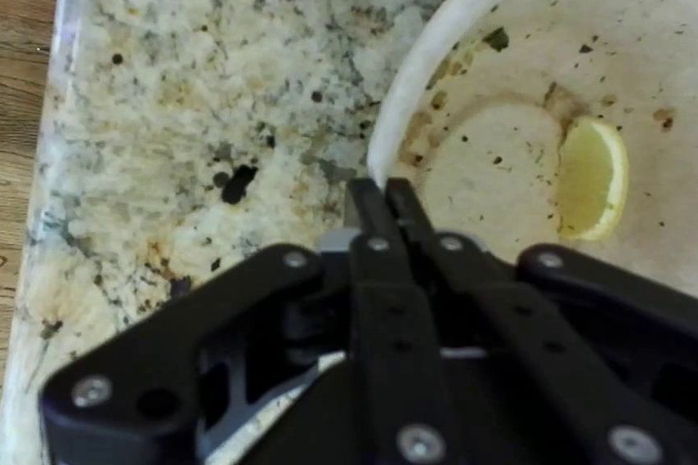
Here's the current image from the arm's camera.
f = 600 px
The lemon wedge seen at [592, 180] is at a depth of 0.24 m.
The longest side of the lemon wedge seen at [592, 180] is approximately 0.05 m.
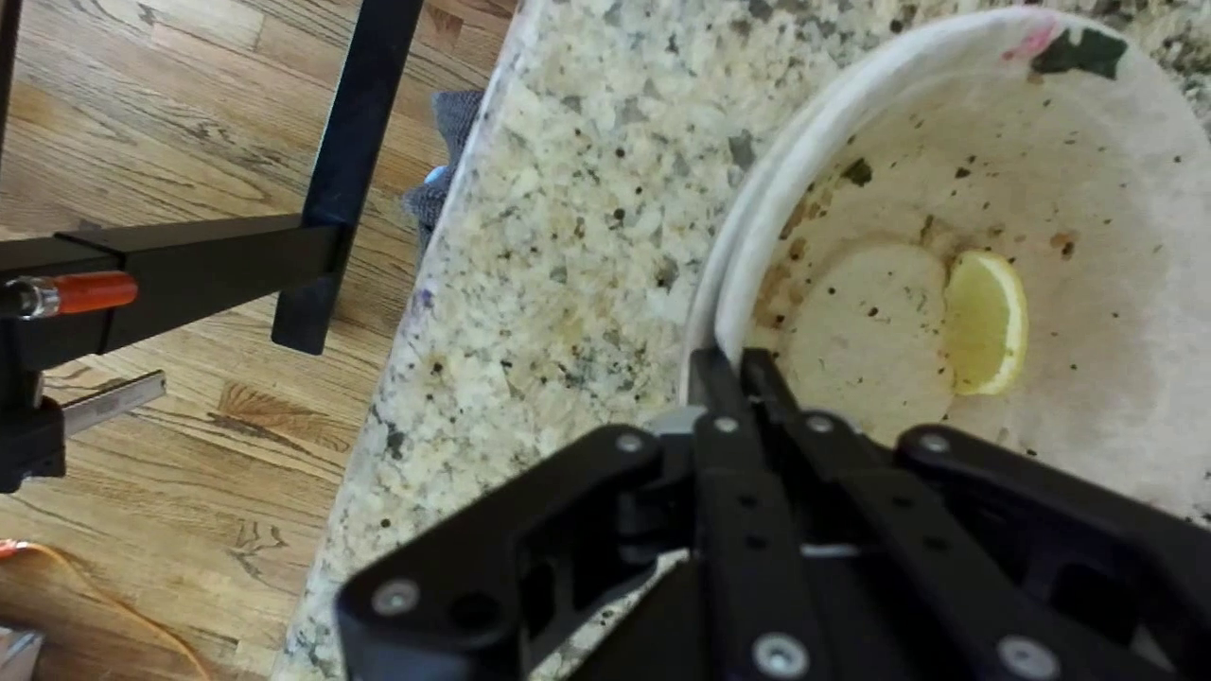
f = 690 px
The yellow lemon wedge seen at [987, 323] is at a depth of 0.23 m.
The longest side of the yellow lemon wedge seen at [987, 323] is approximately 0.05 m.
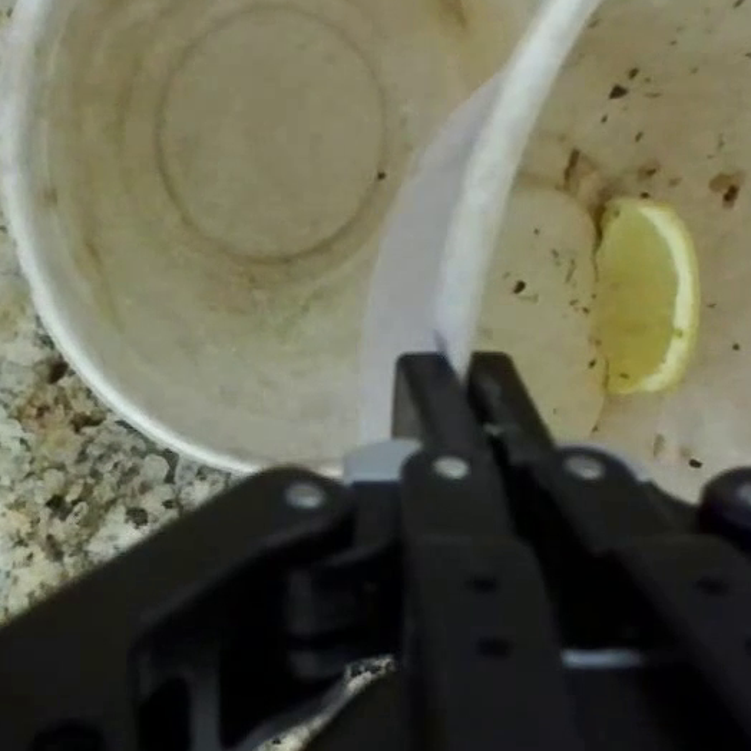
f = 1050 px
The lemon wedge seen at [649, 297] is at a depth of 0.24 m.
